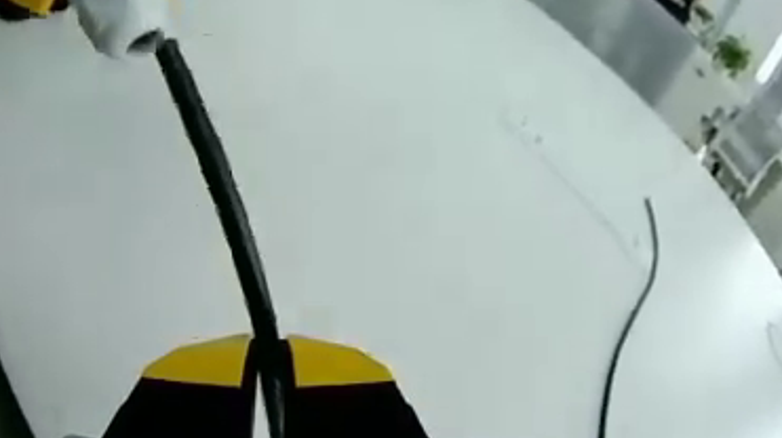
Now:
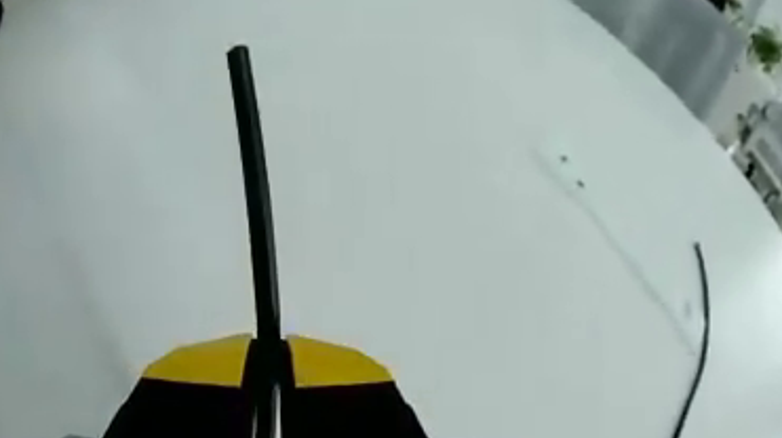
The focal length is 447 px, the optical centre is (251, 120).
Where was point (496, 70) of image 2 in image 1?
[469, 58]
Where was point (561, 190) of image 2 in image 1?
[523, 147]
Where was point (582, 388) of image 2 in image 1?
[552, 285]
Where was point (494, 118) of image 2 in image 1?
[468, 93]
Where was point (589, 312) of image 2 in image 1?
[551, 233]
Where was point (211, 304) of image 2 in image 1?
[280, 201]
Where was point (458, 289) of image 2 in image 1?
[449, 203]
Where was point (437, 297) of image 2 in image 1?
[435, 207]
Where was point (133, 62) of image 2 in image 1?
[193, 37]
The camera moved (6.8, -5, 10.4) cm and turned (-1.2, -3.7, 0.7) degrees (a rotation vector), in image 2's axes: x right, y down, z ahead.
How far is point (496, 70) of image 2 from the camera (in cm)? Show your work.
In image 1: (469, 58)
Lens distortion: too large to triangulate
Estimated depth ≈ 47.9 cm
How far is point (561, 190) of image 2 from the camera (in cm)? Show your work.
In image 1: (523, 147)
Lens distortion: too large to triangulate
Estimated depth ≈ 35.3 cm
